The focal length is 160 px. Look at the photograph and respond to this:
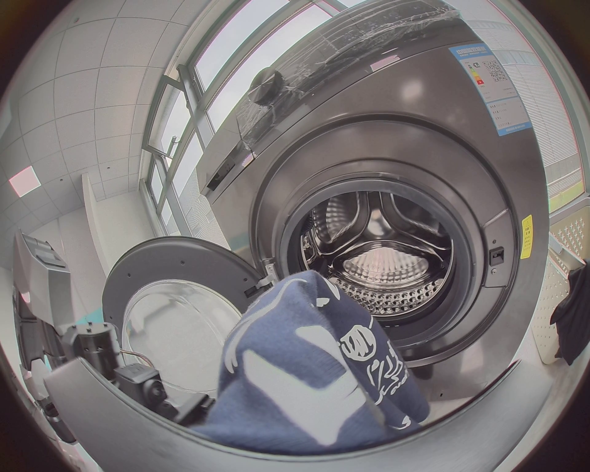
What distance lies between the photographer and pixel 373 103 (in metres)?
0.132

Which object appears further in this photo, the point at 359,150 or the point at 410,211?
the point at 410,211

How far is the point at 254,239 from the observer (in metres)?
0.330

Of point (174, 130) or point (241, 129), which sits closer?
point (241, 129)

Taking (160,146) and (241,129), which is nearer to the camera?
(241,129)

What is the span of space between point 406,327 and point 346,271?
1.090ft

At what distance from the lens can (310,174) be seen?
8.46 inches

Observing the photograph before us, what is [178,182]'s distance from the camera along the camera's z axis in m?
2.032

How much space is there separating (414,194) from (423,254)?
37.8 cm

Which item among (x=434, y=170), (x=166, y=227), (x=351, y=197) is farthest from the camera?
(x=166, y=227)

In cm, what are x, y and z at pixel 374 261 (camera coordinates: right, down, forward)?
(26.4, 8.5, 50.1)

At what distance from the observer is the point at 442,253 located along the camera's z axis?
1.212 ft

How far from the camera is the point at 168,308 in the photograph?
238 millimetres

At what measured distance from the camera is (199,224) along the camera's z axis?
204.0 centimetres

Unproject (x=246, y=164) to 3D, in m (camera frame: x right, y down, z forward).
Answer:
(-0.085, -0.124, 0.256)

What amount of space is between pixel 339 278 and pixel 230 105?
5.354 ft

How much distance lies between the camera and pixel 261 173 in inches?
9.89

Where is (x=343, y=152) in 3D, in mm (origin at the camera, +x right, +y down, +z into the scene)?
(59, -103, 180)

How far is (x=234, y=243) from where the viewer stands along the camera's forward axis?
14.65 inches

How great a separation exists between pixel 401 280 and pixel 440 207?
41.0cm

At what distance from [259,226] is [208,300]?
17.6cm

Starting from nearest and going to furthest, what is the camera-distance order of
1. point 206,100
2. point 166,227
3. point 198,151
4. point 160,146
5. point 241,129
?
point 241,129
point 206,100
point 198,151
point 160,146
point 166,227

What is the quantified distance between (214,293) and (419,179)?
373 millimetres
